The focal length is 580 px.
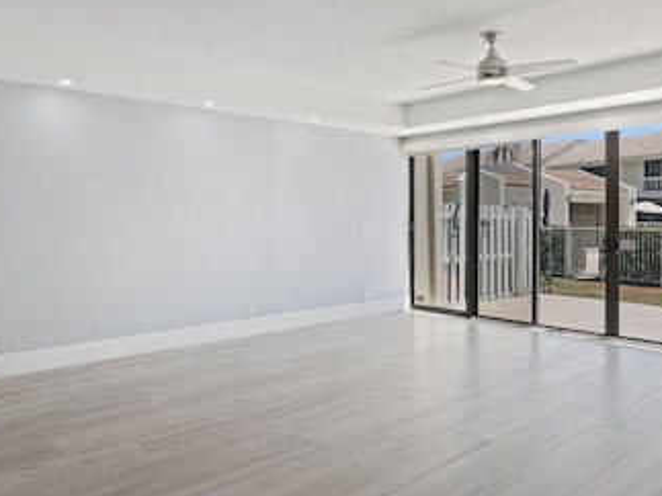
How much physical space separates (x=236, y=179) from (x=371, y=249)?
2218 millimetres

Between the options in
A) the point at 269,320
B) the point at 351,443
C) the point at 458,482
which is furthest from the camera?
the point at 269,320

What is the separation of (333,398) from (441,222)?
4264mm

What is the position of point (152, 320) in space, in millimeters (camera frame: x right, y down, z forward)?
(-1702, 689, 5745)

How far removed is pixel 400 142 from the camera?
25.7ft

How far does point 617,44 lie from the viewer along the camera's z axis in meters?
4.33

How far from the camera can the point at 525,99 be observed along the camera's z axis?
18.4ft

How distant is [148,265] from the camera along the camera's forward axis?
568 centimetres

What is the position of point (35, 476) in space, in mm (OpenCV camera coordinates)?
(-1476, 1143, 3080)

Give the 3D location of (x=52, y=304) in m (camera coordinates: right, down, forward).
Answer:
(-2.38, 0.47, 5.17)

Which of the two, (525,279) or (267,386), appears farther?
(525,279)

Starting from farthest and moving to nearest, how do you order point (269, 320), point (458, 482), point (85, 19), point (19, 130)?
point (269, 320) → point (19, 130) → point (85, 19) → point (458, 482)

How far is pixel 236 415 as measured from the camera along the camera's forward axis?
3.93m

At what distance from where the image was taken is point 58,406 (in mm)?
4168

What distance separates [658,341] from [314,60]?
428 centimetres

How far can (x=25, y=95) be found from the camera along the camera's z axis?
4960mm

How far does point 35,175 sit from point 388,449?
3.75 m

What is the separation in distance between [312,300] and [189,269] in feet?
5.45

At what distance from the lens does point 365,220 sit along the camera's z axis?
24.7 ft

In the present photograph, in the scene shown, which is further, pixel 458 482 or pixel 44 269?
pixel 44 269

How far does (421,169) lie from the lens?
8049 millimetres

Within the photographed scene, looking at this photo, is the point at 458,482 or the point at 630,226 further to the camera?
the point at 630,226

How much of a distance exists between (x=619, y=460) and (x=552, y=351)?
2427 mm
